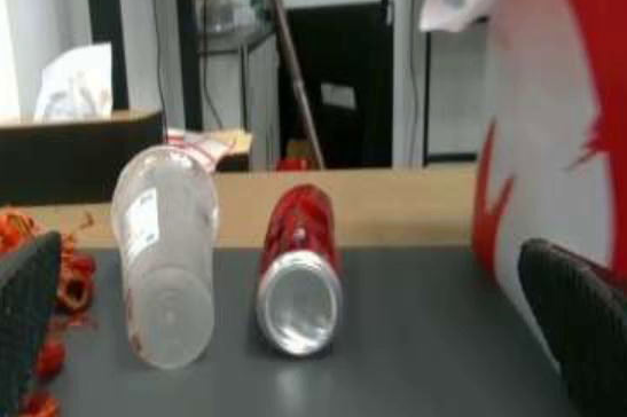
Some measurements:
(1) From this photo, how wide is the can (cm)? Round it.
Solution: 5cm or so.
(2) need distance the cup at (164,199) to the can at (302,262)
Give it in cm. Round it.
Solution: About 12cm, straight-line.
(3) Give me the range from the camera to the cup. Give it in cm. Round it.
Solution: 42cm from the camera.
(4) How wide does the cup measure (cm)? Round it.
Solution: Maybe 6cm.
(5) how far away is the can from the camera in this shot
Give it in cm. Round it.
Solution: About 37cm from the camera.
